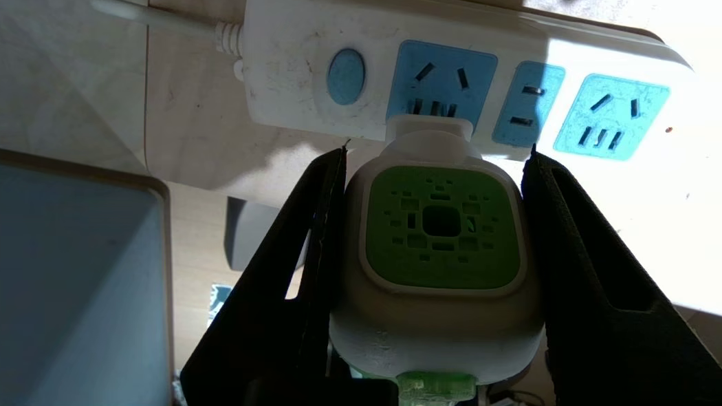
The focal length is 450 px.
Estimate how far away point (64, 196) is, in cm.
107.5
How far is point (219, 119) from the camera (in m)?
0.20
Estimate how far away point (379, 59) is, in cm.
14.8
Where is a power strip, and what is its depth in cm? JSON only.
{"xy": [367, 52], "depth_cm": 14.7}
